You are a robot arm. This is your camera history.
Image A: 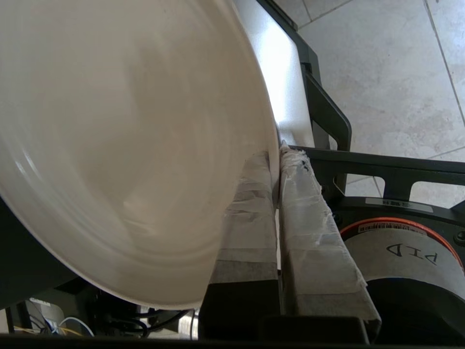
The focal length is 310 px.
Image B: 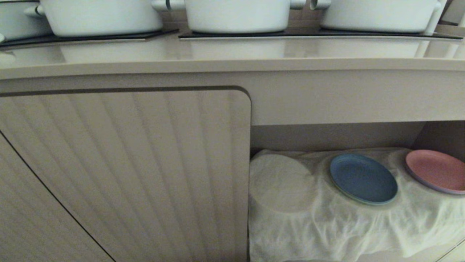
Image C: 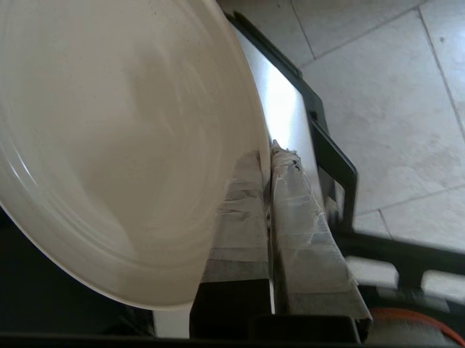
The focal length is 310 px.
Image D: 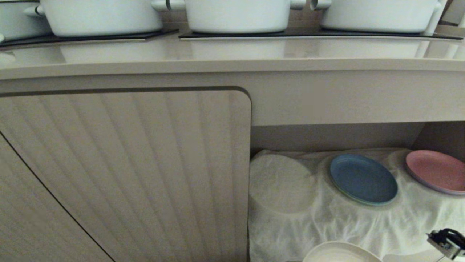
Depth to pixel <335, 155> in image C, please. 47.9cm
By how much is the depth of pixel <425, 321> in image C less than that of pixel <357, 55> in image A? 49.6cm
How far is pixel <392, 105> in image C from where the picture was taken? 68.5cm
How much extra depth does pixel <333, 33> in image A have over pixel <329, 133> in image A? 19.1cm
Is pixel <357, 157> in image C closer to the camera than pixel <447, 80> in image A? no
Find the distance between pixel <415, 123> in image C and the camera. 68.1cm
